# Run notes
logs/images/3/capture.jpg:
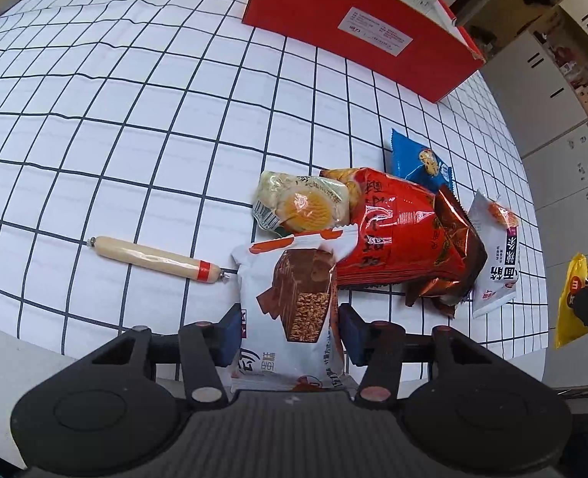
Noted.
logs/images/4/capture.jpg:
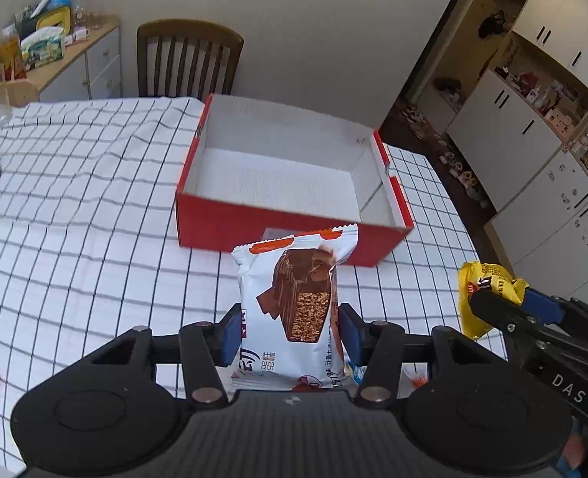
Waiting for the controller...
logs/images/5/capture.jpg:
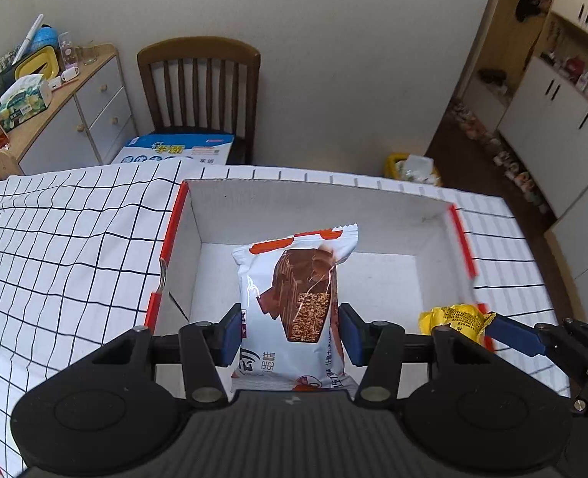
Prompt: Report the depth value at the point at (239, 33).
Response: 729 mm

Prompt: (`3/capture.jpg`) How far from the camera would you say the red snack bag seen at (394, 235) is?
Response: 159 mm

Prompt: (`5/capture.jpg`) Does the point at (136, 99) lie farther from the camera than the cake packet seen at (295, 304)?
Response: Yes

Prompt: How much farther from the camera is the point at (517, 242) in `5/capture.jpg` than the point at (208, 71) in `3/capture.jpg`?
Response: 177 mm

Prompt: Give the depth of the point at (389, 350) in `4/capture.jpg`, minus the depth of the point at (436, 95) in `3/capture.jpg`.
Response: -237 mm

